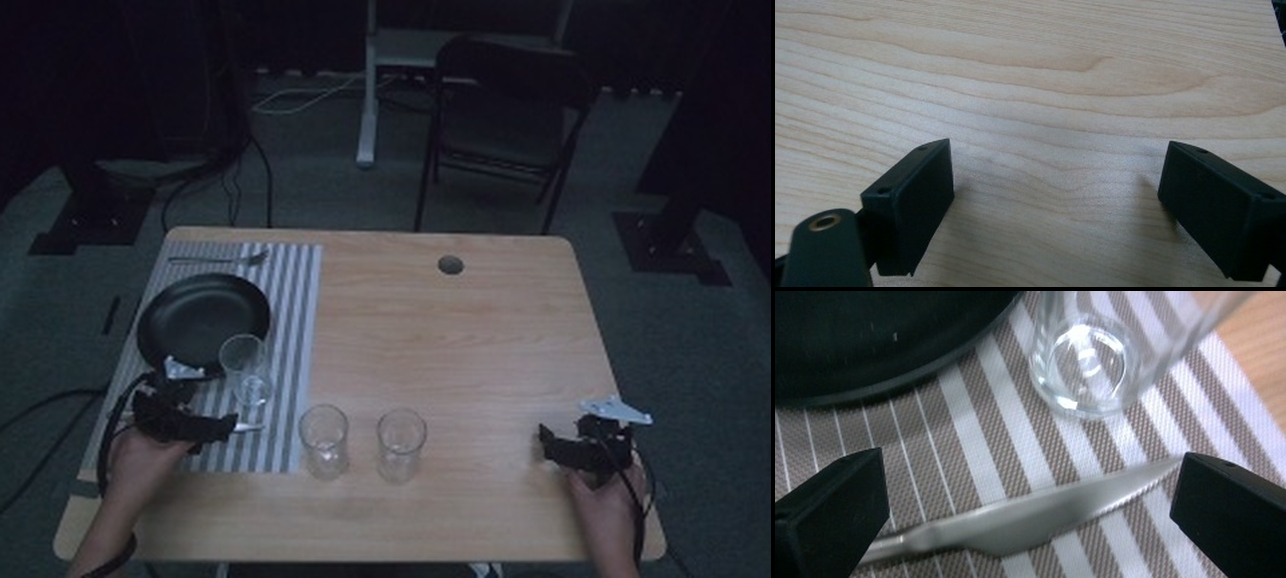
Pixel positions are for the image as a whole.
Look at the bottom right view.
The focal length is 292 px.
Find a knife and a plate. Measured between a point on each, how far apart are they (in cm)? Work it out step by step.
Knife: pixel (1033, 514), depth ≈ 12.3 cm
Plate: pixel (853, 336), depth ≈ 14.1 cm
Gap across the image ≈ 11.9 cm
Depth gap = 14.1 - 12.3 = 1.8 cm
Distance = √(gap across the image² + depth gap²) = √(11.9² + 1.8²) = 12.0 cm
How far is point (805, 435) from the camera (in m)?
0.132
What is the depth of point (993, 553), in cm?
12.0
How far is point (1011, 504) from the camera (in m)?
0.123
